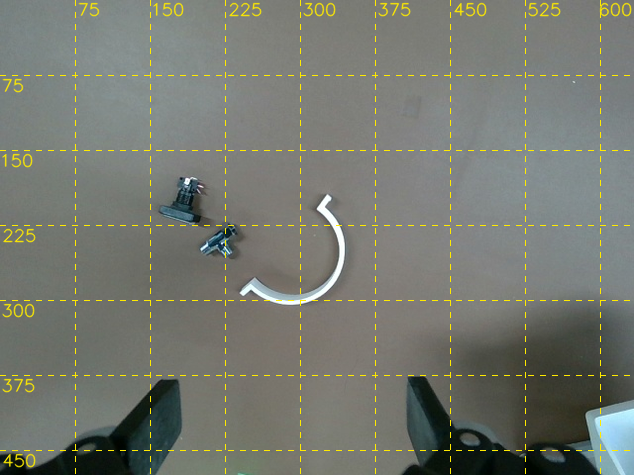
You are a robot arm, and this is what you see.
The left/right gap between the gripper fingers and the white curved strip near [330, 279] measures 1.0 inches right.
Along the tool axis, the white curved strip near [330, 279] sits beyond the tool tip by 15.6 inches.
